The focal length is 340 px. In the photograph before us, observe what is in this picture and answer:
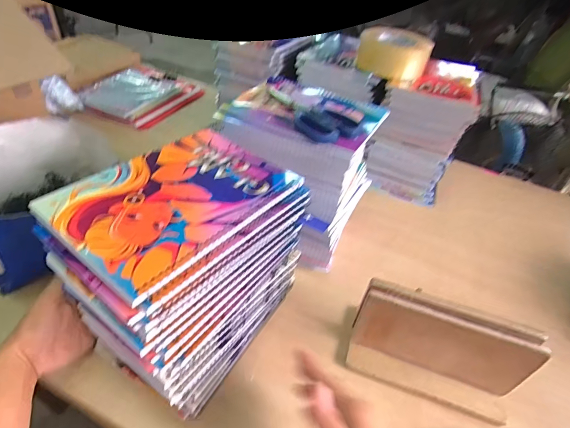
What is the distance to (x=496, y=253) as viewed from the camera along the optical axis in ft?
2.14

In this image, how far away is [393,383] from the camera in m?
0.43

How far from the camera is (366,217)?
0.68 metres

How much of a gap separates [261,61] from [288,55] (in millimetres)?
56

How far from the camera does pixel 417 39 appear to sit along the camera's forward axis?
66.5cm

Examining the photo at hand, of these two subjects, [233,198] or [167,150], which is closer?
[233,198]

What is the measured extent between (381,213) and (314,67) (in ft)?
1.05

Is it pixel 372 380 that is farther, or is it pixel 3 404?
pixel 372 380

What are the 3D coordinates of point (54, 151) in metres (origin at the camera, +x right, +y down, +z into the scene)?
(-0.403, -0.110, 0.597)

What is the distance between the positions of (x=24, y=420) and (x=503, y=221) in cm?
85.4

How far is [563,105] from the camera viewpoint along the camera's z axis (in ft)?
6.87

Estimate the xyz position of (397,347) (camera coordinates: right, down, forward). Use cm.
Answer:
(14.6, 17.3, 44.4)

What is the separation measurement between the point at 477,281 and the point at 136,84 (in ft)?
3.21

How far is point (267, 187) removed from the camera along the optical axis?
32.9 cm

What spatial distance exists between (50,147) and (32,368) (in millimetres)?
397

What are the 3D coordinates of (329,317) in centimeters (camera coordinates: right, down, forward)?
(6.4, 15.1, 49.6)

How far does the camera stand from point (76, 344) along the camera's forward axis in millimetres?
393

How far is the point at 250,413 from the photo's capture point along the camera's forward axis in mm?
388

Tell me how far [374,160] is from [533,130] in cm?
190.4

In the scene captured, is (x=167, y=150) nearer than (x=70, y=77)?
Yes

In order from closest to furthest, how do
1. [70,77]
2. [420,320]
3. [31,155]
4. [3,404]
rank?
[3,404]
[420,320]
[31,155]
[70,77]

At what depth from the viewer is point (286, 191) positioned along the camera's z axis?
32.7 cm

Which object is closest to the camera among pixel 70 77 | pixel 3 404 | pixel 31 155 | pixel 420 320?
pixel 3 404
